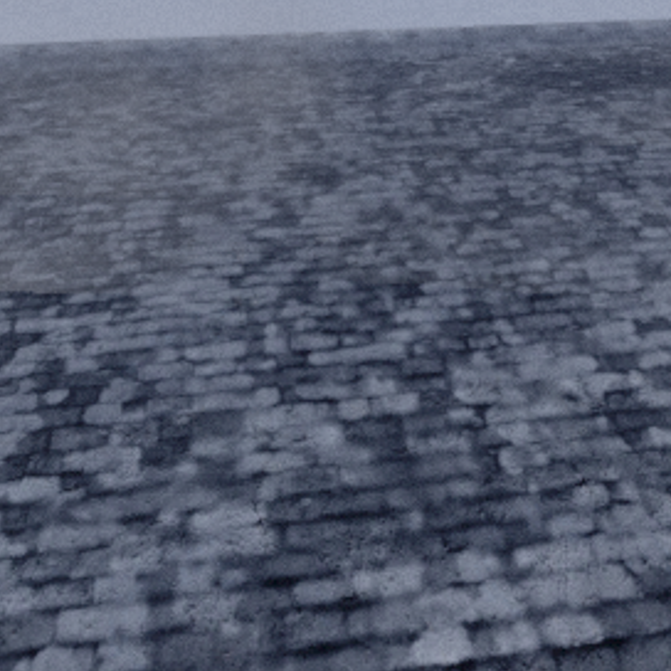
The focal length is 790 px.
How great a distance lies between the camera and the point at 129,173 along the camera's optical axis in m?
7.38

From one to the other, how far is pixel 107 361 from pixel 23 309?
0.90m

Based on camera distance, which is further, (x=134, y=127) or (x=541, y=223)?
(x=134, y=127)

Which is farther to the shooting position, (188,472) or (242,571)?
(188,472)

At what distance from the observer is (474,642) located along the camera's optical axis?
372cm

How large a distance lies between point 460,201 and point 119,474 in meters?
3.74

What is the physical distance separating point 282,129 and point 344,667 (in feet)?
18.3

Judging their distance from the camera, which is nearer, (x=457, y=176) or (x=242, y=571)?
(x=242, y=571)

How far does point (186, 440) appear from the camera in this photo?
4.82 meters

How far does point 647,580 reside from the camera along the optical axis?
3.97 meters

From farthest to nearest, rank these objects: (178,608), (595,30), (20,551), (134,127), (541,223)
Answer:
(595,30)
(134,127)
(541,223)
(20,551)
(178,608)

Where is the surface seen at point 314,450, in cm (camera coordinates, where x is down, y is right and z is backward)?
(71, -12, -474)

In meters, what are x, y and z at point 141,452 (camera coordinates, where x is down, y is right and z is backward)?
(0.72, -1.14, -4.75)

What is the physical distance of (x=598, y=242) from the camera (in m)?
6.36

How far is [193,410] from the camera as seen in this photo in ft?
16.4

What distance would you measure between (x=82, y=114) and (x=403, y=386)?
481cm

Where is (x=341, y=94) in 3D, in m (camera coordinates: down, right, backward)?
(-2.28, 0.11, -8.58)

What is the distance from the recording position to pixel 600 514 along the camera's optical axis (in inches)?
170

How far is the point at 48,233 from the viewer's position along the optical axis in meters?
6.65

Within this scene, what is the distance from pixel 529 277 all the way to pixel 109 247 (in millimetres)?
3188

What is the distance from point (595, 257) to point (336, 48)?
4.33 meters

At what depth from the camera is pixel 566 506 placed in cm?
437

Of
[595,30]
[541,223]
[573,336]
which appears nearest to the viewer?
[573,336]
